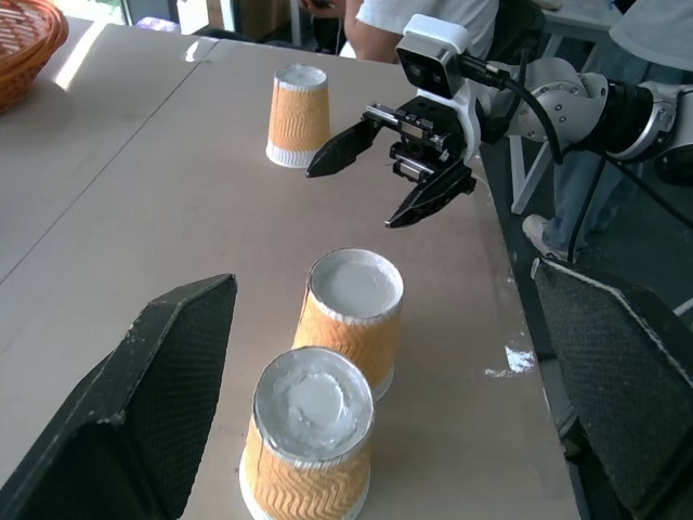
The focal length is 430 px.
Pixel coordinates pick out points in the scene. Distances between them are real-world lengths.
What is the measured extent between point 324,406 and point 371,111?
0.228 metres

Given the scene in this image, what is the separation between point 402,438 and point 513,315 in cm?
14.0

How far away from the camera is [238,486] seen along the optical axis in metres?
0.222

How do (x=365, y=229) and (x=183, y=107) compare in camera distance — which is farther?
(x=183, y=107)

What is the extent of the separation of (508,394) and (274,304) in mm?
171

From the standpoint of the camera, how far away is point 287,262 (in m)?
0.341

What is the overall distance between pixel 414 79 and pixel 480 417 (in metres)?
0.231

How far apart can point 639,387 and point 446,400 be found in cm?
22.3

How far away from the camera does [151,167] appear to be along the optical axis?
411mm

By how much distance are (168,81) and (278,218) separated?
0.963 ft

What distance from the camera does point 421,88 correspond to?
30.5 cm

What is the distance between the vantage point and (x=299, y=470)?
168mm

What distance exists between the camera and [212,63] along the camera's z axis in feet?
1.925

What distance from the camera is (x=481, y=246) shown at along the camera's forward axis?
1.250 feet

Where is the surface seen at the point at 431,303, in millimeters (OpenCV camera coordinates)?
(63, 33, 330)

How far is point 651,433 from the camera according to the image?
6.2cm

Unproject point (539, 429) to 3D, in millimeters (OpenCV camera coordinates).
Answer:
(121, 108, 272)

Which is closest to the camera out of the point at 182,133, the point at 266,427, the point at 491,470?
the point at 266,427

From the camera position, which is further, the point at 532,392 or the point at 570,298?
the point at 532,392

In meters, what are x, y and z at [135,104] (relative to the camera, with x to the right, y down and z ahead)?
(-0.244, -0.179, 0.488)

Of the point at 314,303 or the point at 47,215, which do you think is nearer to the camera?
the point at 314,303

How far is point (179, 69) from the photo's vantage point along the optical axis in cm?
56.2

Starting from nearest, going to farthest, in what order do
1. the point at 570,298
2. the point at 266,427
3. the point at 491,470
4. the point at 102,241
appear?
the point at 570,298, the point at 266,427, the point at 491,470, the point at 102,241
